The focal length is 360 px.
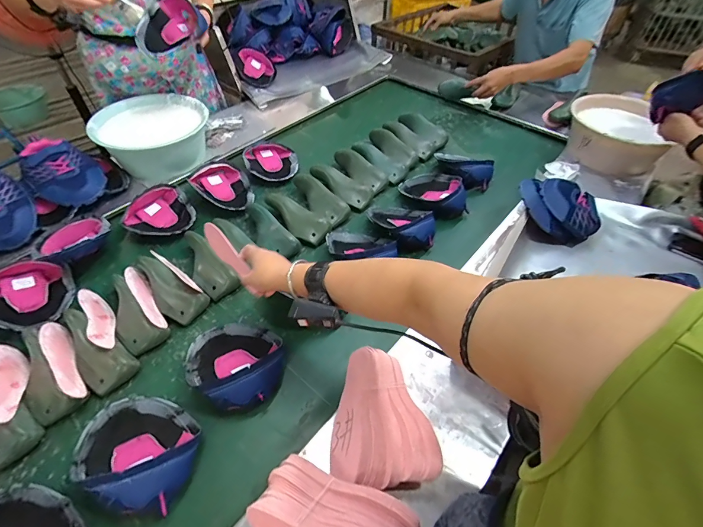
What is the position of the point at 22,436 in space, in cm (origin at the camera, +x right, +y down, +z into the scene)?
(-52.3, 27.5, 57.1)

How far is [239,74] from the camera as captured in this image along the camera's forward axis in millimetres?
1412

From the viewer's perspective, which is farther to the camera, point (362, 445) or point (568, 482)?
point (362, 445)

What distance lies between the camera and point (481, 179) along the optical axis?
3.504 ft

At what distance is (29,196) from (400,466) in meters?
1.02

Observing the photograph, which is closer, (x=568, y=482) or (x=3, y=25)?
(x=568, y=482)

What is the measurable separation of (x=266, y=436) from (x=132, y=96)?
1128 mm

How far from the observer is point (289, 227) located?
2.978ft

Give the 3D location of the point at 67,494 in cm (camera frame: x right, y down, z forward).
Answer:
(-42.0, 34.1, 53.1)

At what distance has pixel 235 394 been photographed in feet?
1.93

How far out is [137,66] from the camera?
110.2 centimetres

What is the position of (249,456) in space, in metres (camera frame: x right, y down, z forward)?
(-0.163, 0.308, 0.575)

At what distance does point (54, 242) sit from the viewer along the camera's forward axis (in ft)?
2.66

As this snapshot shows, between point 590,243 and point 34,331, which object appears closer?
point 34,331

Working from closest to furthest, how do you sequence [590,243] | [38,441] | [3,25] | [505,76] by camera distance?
[38,441]
[590,243]
[505,76]
[3,25]

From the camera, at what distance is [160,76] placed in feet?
3.77

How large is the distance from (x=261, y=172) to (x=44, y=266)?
1.859ft

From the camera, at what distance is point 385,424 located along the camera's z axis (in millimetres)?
540

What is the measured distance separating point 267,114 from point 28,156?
0.70m

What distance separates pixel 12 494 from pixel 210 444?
0.28 meters

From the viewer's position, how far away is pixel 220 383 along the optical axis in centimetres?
59.6

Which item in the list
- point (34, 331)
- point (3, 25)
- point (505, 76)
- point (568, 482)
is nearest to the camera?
point (568, 482)

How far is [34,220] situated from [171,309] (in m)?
0.46
